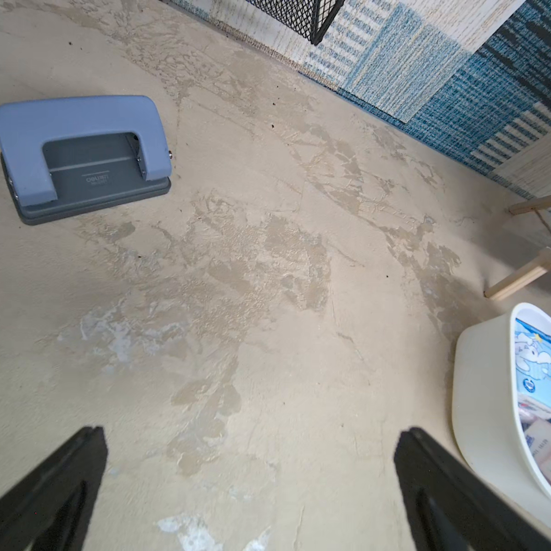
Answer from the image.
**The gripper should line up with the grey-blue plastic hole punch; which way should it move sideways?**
left

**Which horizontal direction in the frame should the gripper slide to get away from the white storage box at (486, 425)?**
left

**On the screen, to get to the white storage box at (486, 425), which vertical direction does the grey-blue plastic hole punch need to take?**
down

